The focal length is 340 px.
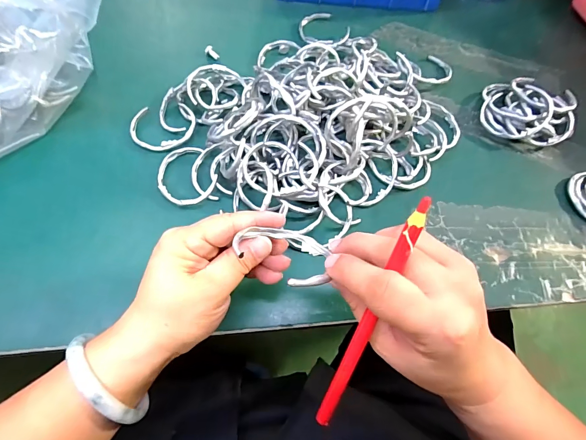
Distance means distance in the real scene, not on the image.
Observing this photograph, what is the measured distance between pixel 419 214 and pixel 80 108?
0.38m

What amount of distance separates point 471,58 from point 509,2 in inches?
5.08

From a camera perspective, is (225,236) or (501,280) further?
(501,280)

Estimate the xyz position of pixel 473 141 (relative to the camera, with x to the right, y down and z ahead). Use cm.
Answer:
(19.6, -8.5, 36.8)

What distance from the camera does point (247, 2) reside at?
46.2 centimetres

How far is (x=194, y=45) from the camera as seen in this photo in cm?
42.4

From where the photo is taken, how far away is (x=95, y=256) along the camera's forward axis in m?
0.30

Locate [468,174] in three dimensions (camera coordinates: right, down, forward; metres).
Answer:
(0.180, -0.047, 0.349)

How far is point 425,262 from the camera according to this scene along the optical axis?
0.18m

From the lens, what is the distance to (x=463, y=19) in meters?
0.45

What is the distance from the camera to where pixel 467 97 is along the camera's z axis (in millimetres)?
392

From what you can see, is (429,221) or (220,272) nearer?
(220,272)

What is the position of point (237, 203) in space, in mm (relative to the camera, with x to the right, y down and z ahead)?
(-54, -16, 326)

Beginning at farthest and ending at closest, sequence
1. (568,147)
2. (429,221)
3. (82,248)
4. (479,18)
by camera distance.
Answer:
(479,18) → (568,147) → (429,221) → (82,248)

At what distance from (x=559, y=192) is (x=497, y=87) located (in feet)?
0.45

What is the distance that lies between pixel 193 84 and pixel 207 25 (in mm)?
133

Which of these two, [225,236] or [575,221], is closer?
[225,236]

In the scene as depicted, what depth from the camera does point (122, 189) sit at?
0.33 m

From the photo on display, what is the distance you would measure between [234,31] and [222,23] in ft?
0.08

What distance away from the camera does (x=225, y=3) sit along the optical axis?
1.526ft

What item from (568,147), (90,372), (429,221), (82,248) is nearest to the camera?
(90,372)

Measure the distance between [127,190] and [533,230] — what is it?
0.39 meters

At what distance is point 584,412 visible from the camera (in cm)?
88.2
